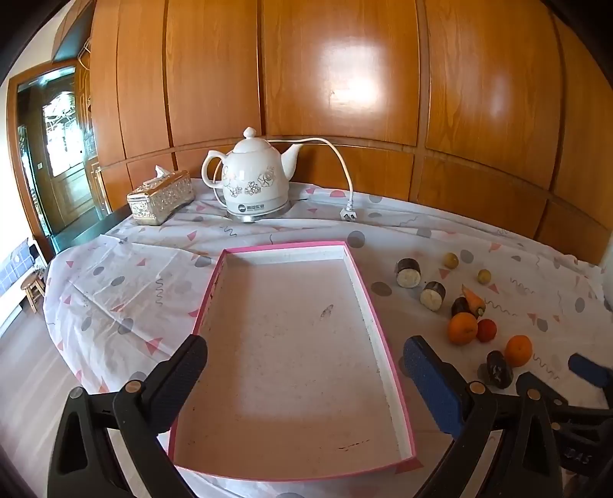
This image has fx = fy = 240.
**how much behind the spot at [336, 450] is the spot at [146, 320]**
11.6 centimeters.

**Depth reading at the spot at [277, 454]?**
14.6 centimeters.

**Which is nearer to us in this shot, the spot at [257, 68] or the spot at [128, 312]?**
The spot at [128, 312].

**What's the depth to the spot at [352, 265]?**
30.2 centimeters.

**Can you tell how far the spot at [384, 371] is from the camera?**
19.7 centimeters.

